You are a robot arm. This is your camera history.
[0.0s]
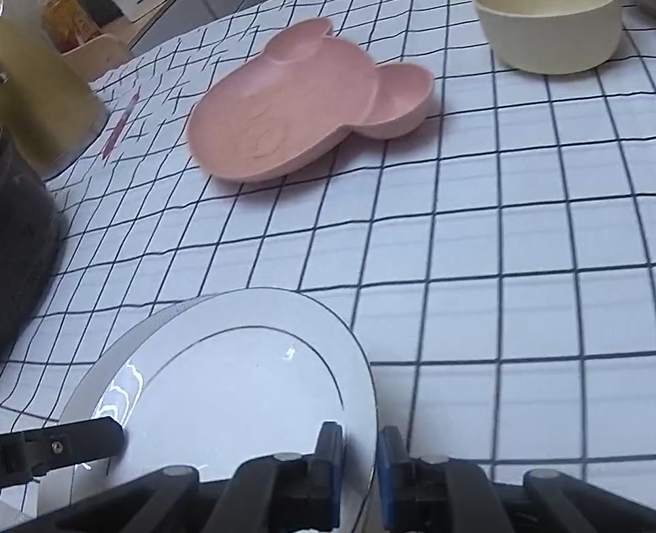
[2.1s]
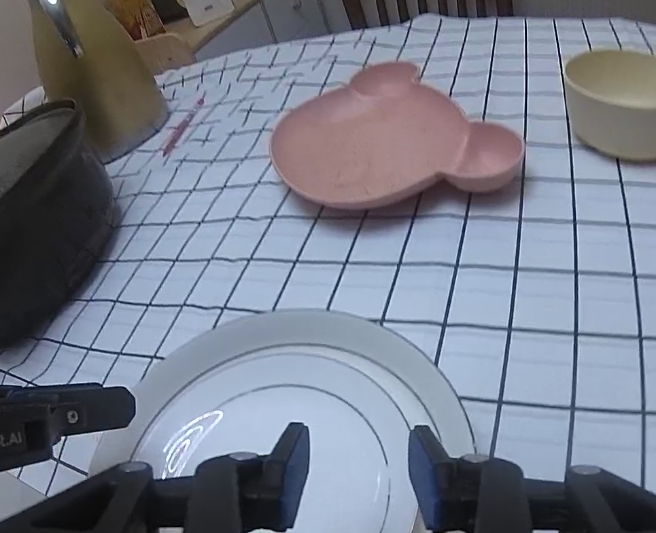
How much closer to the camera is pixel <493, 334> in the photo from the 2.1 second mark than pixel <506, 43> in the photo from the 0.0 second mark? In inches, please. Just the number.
1.7
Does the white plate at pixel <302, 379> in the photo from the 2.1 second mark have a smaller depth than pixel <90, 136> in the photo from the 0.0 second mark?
Yes
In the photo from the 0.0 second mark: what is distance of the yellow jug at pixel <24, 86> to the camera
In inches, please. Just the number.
20.4
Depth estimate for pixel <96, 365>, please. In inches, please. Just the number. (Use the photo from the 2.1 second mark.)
13.9
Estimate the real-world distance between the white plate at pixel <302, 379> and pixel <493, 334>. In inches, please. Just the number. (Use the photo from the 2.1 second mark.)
4.3
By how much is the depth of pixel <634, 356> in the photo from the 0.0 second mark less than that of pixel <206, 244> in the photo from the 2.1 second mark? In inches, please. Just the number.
8.8
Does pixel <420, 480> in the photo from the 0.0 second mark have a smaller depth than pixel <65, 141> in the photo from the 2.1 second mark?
Yes
